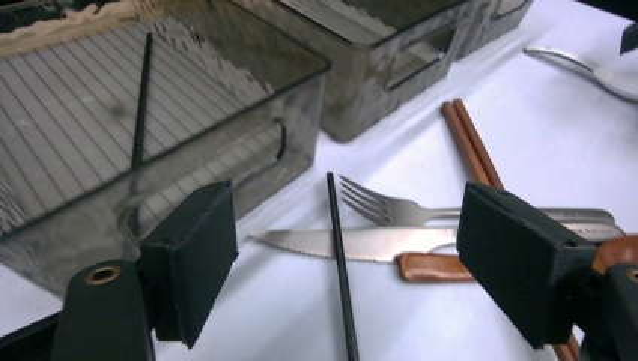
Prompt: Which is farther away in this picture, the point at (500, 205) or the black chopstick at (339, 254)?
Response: The black chopstick at (339, 254)

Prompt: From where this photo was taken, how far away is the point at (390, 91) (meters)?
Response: 0.233 m

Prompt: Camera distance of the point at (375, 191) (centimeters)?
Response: 21.5 cm

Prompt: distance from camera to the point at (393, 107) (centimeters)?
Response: 26.0 cm

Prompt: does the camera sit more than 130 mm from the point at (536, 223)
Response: No

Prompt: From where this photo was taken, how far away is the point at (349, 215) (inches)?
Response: 7.9 in

